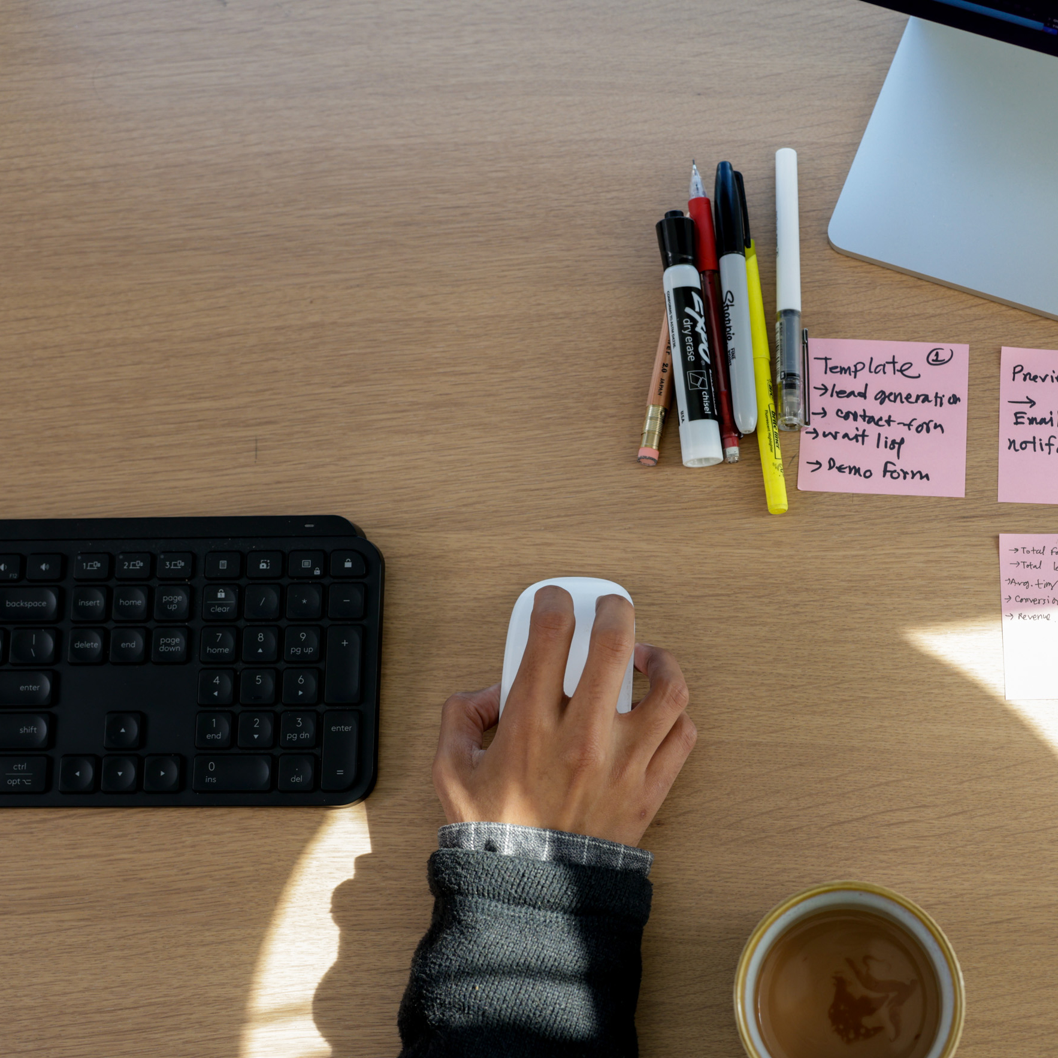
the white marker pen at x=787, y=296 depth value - 0.540 m
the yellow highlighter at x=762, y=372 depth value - 0.535 m
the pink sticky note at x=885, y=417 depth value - 0.540 m
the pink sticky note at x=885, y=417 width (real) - 0.075 m
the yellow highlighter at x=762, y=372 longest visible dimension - 0.165 m
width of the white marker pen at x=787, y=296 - 0.012 m
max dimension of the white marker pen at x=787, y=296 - 0.135 m
